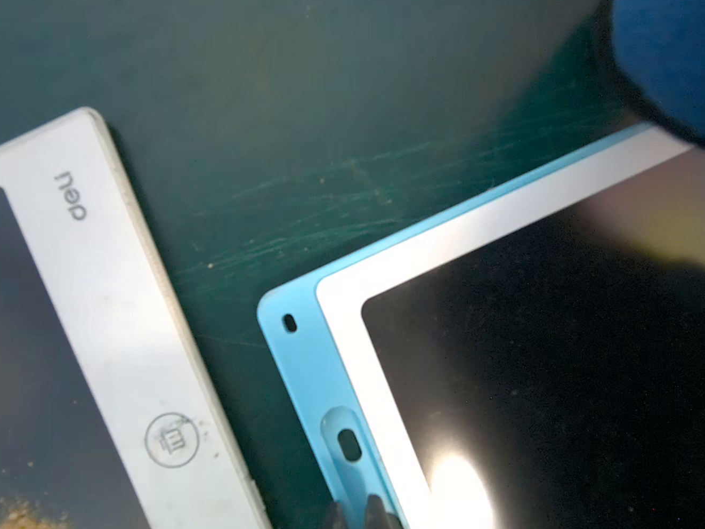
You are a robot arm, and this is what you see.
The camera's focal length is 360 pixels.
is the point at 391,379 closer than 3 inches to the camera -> no
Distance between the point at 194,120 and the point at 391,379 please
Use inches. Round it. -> Roughly 3 inches.
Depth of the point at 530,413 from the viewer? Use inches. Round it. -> Estimated at 4 inches.
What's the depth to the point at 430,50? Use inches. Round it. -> Looks like 4 inches.
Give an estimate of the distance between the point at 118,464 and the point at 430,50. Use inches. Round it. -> About 5 inches apart.
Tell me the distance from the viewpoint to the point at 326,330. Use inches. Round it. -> Roughly 4 inches.
